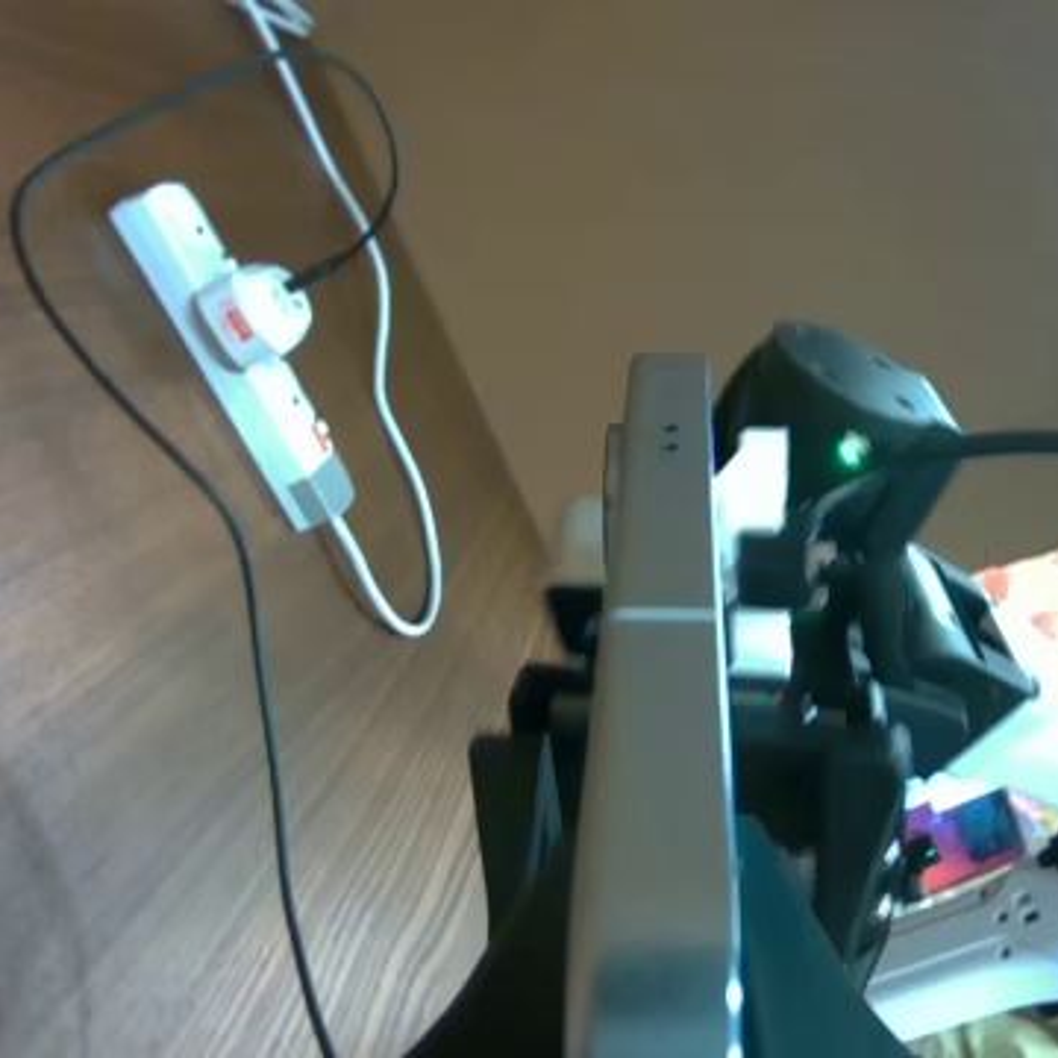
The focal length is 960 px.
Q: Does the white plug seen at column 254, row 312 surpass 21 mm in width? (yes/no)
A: Yes
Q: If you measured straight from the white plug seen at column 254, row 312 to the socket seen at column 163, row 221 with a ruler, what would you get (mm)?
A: 66
